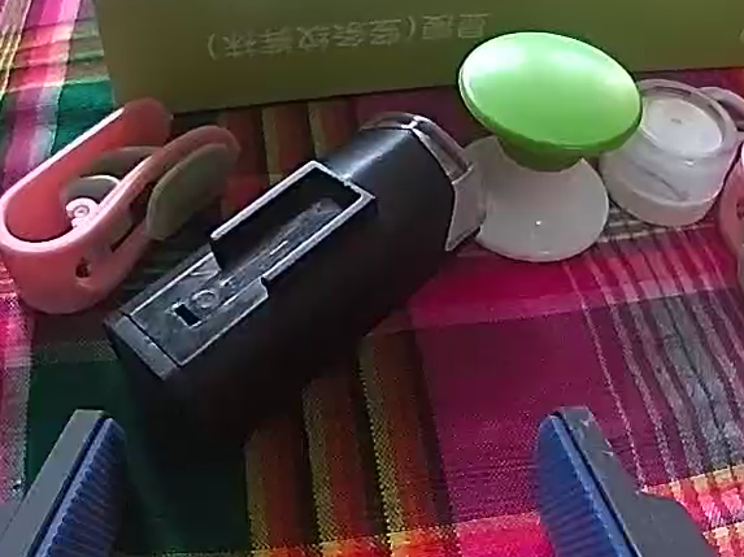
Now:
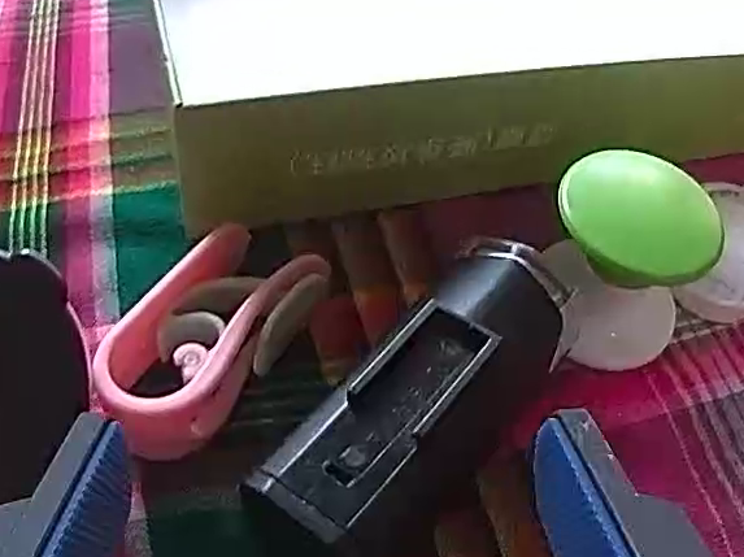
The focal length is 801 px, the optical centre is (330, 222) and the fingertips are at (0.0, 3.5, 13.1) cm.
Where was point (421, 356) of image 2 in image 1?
[295, 214]
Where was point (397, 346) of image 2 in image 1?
[267, 200]
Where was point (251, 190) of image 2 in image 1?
[173, 69]
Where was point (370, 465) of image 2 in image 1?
[219, 308]
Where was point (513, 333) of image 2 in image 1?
[395, 197]
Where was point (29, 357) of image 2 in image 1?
out of view
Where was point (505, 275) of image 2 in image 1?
[398, 144]
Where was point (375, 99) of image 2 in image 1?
out of view
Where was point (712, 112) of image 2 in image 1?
[669, 14]
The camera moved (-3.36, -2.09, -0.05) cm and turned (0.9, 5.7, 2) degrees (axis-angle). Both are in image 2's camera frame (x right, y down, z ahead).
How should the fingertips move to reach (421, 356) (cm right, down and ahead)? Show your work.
Match in image 1: (295, 214)
Lens distortion: small
Corrected for the turn = (295, 214) rotated by (-0.9, -5.7, -2) degrees = (215, 229)
Parallax in x = 215 - 421 = -206 px
Pixels from centre = 215 - 330 = -115 px
Depth = (focal length * move right - pixels from centre * move ahead) / parallax = (801 * (-3.36) - (-115) * (-0.05)) / (-206) = (-2691.36 - 5.75) / (-206) = -2697.11 / (-206) = 13.1 cm
Right of the camera = (x - centre x) * depth / focal length = (421 - 330) * 13.1 / 801 = 1.5 cm
Down from the camera = (y - centre y) * depth / focal length = (356 - 222) * 13.1 / 801 = 2.2 cm
Offset = (right, down, depth) - fingertips = (1.5, 2.2, 13.1) - (0.0, 3.5, 13.1) = (1.5, -1.3, 0.0) cm
Between the fingers? maybe
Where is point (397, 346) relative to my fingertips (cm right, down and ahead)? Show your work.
Match in image 1: (267, 200)
Lens distortion: small
Corrected for the turn = (267, 200) rotated by (-0.9, -5.7, -2) degrees = (185, 216)
Parallax in x = 185 - 397 = -212 px
Pixels from centre = 185 - 330 = -145 px
Depth = (focal length * move right - pixels from centre * move ahead) / parallax = (801 * (-3.36) - (-145) * (-0.05)) / (-212) = (-2691.36 - 7.25) / (-212) = -2698.61 / (-212) = 12.7 cm
Right of the camera = (x - centre x) * depth / focal length = (397 - 330) * 12.7 / 801 = 1.1 cm
Down from the camera = (y - centre y) * depth / focal length = (346 - 222) * 12.7 / 801 = 2.0 cm
Offset = (right, down, depth) - fingertips = (1.1, 2.0, 12.7) - (0.0, 3.5, 13.1) = (1.1, -1.5, -0.4) cm
Between the fingers? maybe
